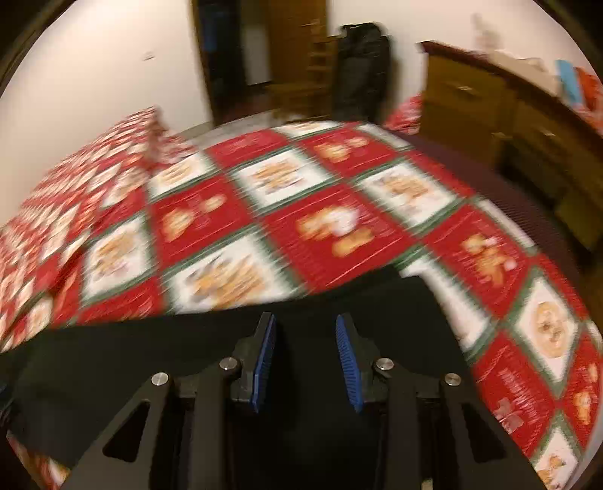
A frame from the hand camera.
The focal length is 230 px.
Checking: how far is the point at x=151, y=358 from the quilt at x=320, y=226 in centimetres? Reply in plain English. Straight-line distance, the point at x=151, y=358 to the quilt at x=320, y=226: 16.1cm.
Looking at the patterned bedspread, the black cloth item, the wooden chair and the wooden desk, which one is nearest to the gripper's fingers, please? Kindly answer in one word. Cloth
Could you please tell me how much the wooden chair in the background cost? Sorry, the photo can't show that.
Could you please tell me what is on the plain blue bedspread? The bedspread is actually patterned in red and white with green borders, and a black cloth item is lying on it.
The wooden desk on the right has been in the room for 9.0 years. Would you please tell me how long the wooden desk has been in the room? The wooden desk has been in the room for 9.0 years.
